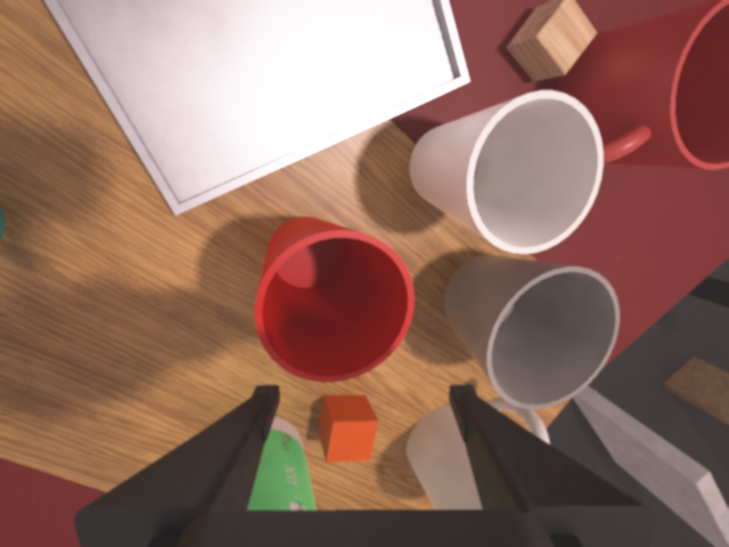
Find the distance between point 450,243 and the camera.
Answer:
Roughly 29.0 centimetres
Find the distance between the block at 551,39 and the camera.
Answer:
Roughly 23.6 centimetres
Find the distance between point 658,137 and the camera.
Answer:
Roughly 22.2 centimetres
Find the distance between the cup at 330,300 and the camera.
Answer:
Roughly 24.6 centimetres
Find the distance between the mug at 645,89 and the camera.
Answer:
Roughly 21.8 centimetres
Find the distance between the cube at 347,427 and the camera.
Answer:
Roughly 27.3 centimetres
I'm checking: point 656,454 further than 300 centimetres from the camera? (Y/N)
Answer:
N
Point 149,325 vs point 459,146, which is nearer the lens?
Answer:
Point 459,146
